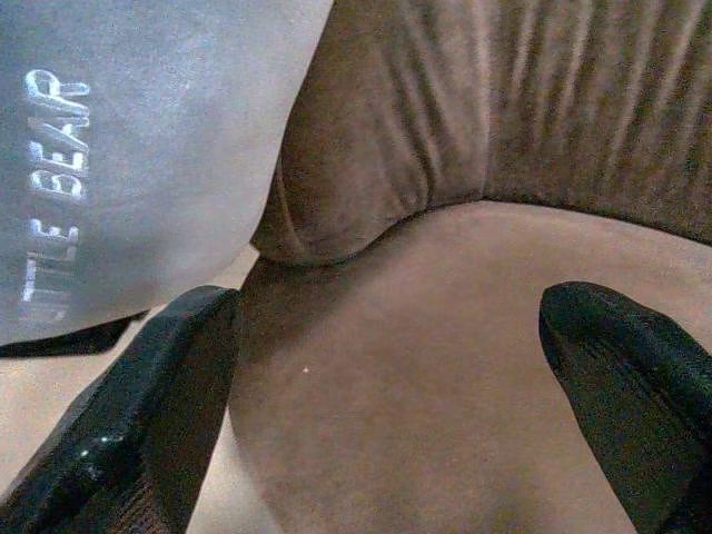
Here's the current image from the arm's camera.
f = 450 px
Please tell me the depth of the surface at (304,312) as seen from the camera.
48.6 centimeters
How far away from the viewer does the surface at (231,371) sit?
10.0 centimeters
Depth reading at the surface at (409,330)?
44.8 centimeters
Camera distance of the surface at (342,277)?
51.6 centimeters
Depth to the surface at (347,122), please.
44.0 centimeters
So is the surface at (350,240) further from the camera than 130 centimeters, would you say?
nope
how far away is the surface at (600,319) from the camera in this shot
7.9 centimeters
